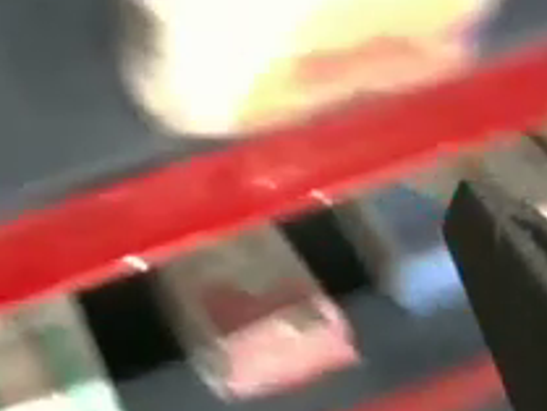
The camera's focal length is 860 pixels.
distance camera pixel (312, 378)
Report lengths in m. Leave out the unit.
=> 0.736
How far from the camera would you say pixel (268, 365) is? Report lengths in m. Leave out the unit.
=> 0.701
Figure out the depth difference between pixel (79, 341) and the closer pixel (328, 69)
Report lengths in m. Leave out the unit.
=> 0.275
What's the camera's distance to pixel (95, 92)? Report lengths in m. Leave out the unit.
=> 0.367
